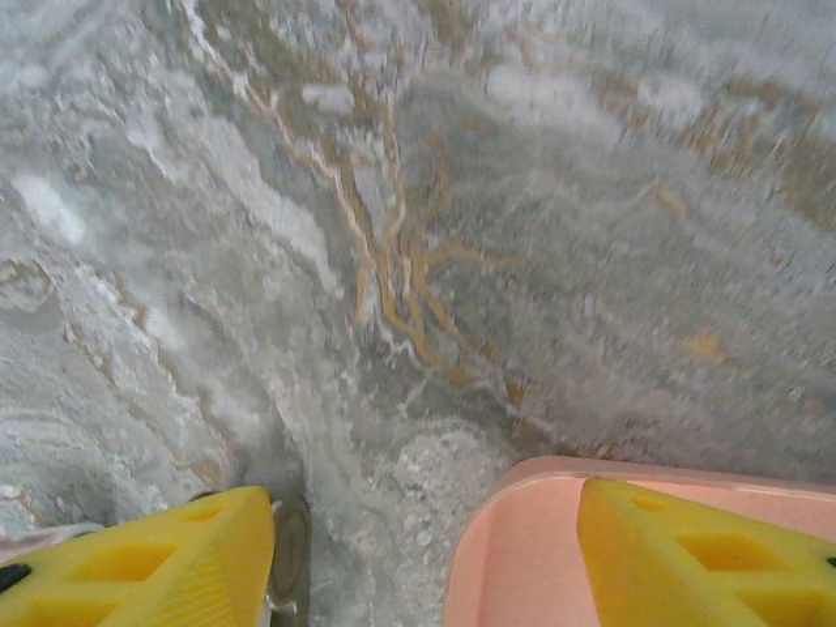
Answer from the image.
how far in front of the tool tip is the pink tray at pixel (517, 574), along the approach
Approximately 2.1 cm.
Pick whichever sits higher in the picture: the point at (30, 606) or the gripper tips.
The gripper tips.
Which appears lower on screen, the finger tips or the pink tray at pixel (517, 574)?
The pink tray at pixel (517, 574).
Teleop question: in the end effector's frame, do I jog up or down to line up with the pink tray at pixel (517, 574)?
Down.
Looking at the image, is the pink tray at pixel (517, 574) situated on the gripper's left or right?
Right.
